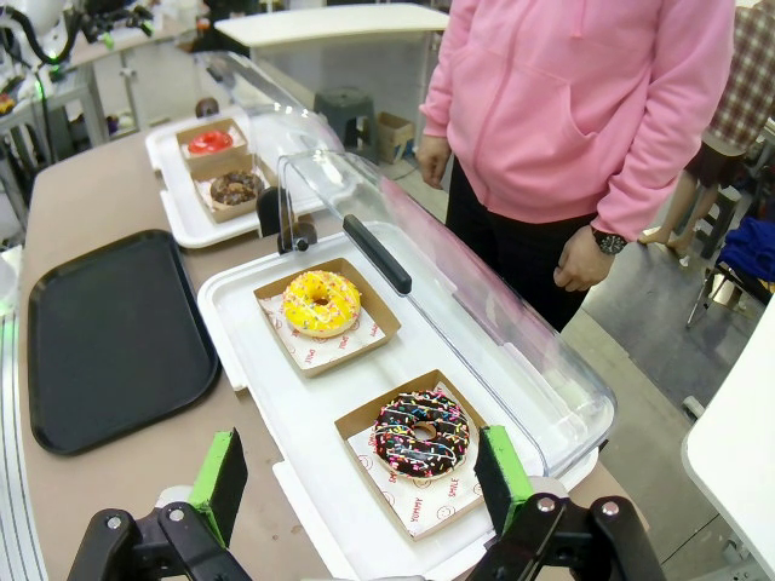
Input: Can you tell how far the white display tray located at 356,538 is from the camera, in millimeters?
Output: About 363 mm
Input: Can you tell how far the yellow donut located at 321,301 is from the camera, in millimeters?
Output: About 534 mm
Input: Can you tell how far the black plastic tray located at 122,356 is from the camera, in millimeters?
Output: About 482 mm
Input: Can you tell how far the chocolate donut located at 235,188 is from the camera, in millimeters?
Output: About 690 mm
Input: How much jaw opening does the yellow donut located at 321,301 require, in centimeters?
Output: About 9.2 cm
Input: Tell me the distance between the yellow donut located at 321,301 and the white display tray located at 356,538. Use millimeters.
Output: About 281 mm
